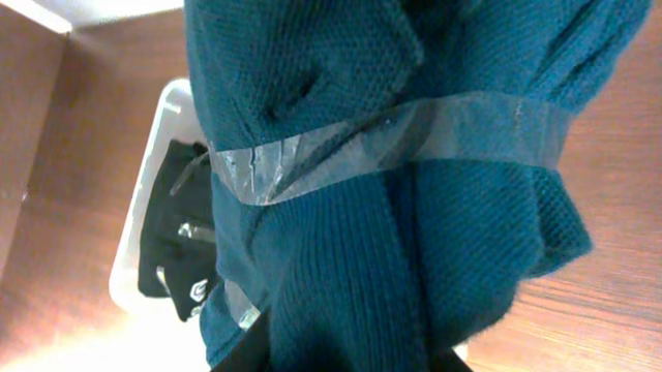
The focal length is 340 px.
Q: How much farther than the spot at [590, 268] is the spot at [153, 290] from the camera?
A: around 60 millimeters
Q: What's the distance from my viewpoint to the spot at [544, 355]?
A: around 324 millimeters
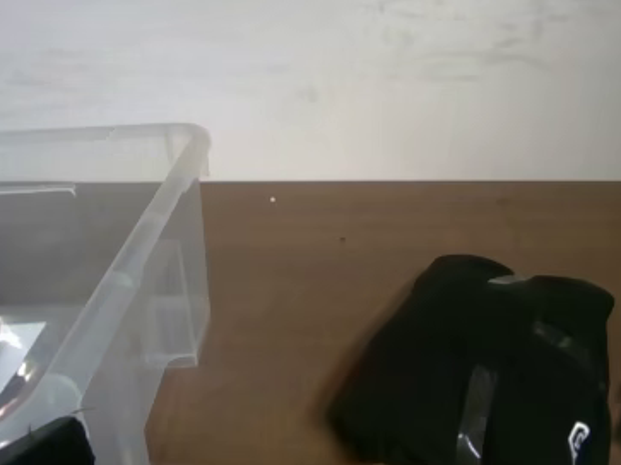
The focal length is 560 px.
Q: What's the distance from my viewpoint to the spot at [59, 450]?
A: around 82 millimeters
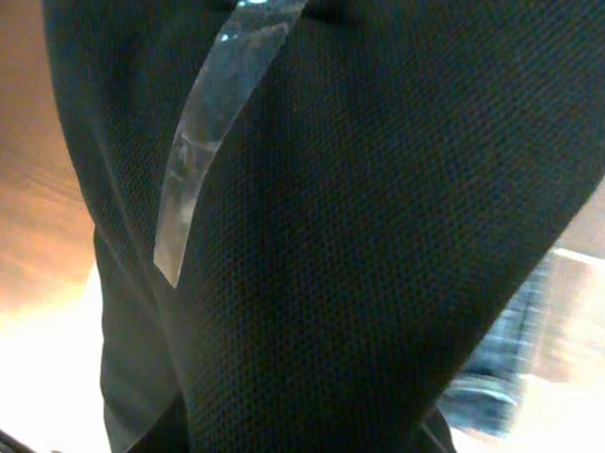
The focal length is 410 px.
Q: What's the distance from my viewpoint to the spot at [233, 408]?
A: around 62 millimeters
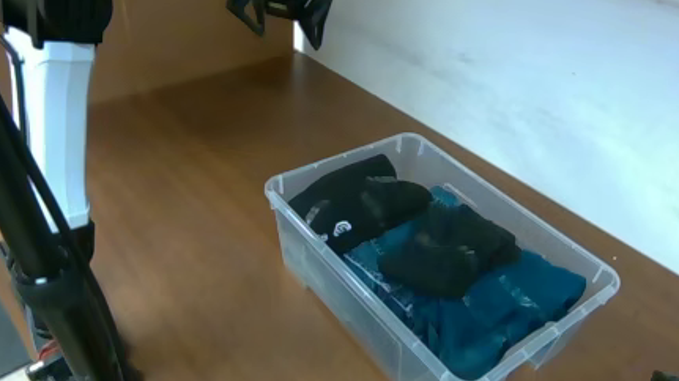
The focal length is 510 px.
Q: What's the distance from my viewpoint to the spot at [493, 350]?
A: around 540 millimeters
